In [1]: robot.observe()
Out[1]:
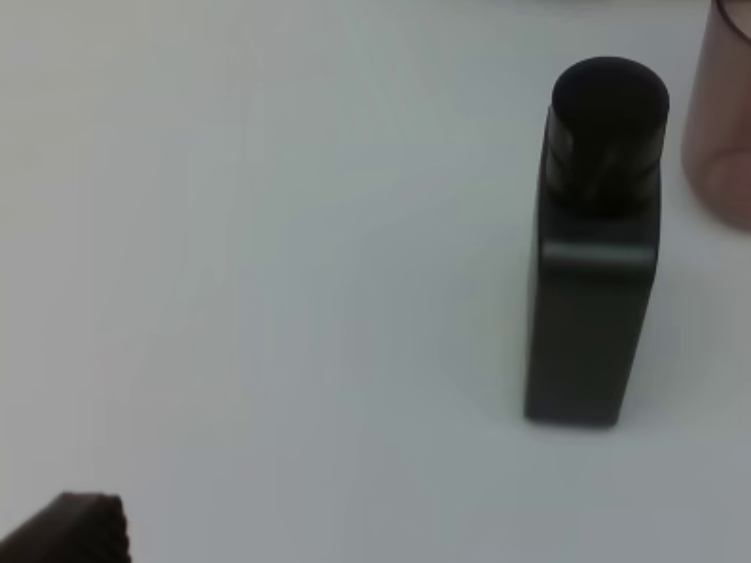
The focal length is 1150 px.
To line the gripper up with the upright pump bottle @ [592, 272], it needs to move 3.3 centimetres to the right.
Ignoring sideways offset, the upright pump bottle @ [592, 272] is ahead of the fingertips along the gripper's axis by 18.4 centimetres.
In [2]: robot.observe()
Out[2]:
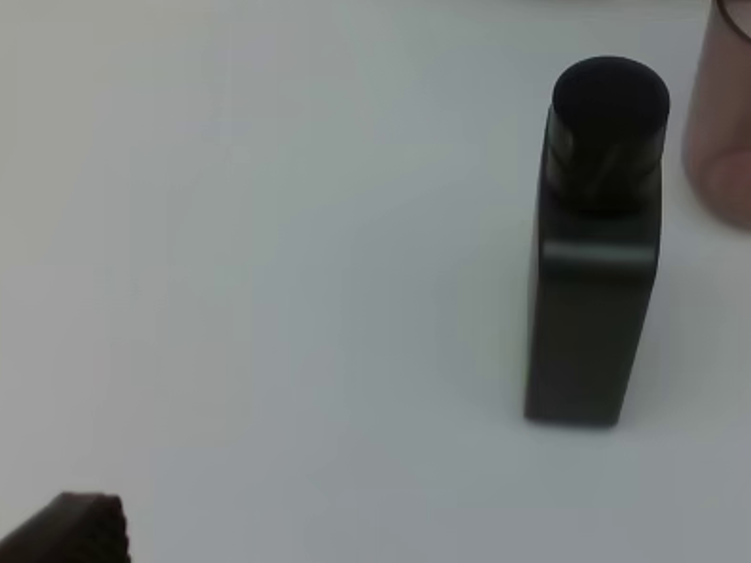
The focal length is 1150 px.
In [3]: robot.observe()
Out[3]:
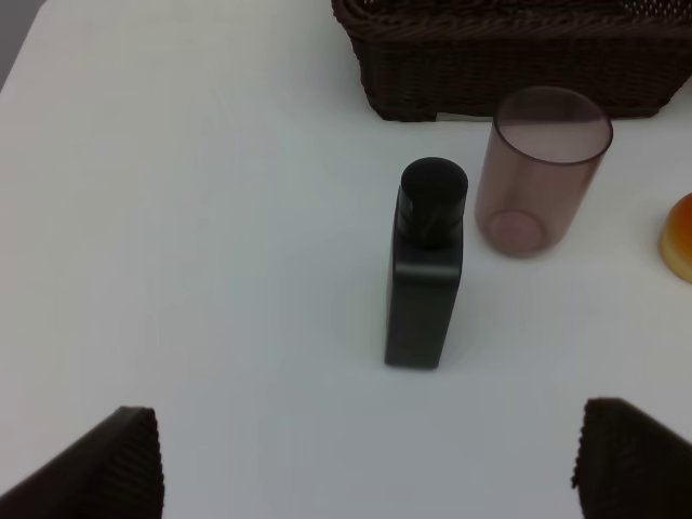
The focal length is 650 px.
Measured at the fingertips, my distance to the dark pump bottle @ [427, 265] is 19.4 centimetres.
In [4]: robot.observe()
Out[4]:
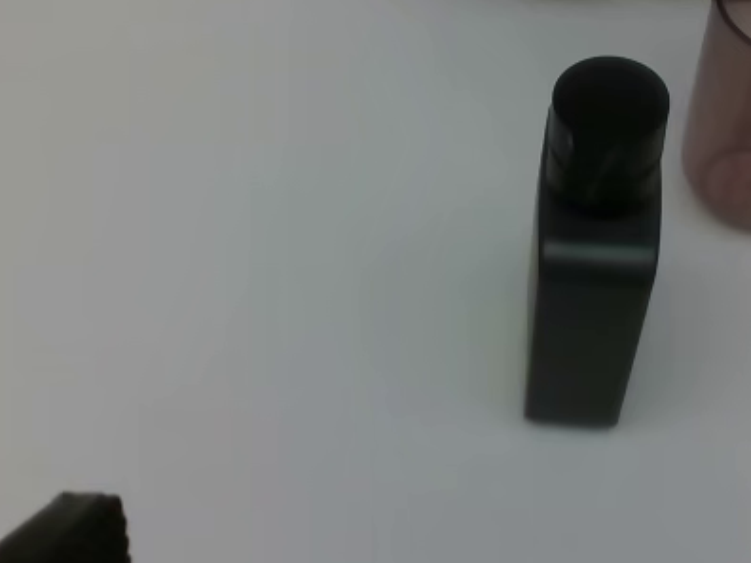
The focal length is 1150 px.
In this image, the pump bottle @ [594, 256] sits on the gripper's right.
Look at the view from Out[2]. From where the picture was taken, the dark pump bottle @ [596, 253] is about 31.3 centimetres away.
